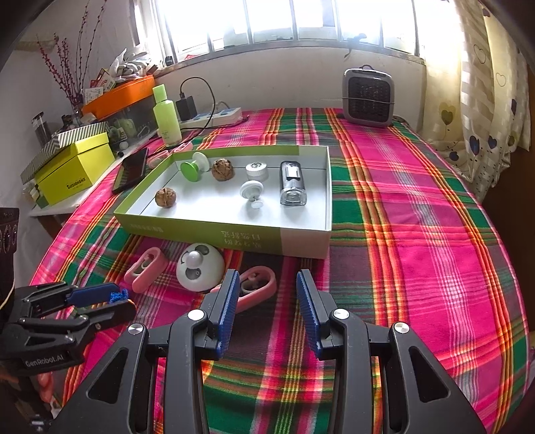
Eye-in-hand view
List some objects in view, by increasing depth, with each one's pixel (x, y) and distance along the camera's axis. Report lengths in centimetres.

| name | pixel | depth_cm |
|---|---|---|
| white round knob | [194, 259] | 15.6 |
| white round device | [200, 267] | 15.7 |
| clear black bottle | [293, 192] | 20.6 |
| white round device | [251, 190] | 21.9 |
| walnut | [165, 197] | 23.1 |
| green white box lid | [208, 210] | 23.3 |
| white round device | [258, 171] | 24.5 |
| walnut | [222, 169] | 25.6 |
| green white suction hook | [191, 171] | 26.8 |
| gray space heater | [368, 94] | 33.2 |
| black smartphone | [131, 171] | 34.5 |
| green bottle | [164, 111] | 37.3 |
| white power strip | [225, 117] | 45.9 |

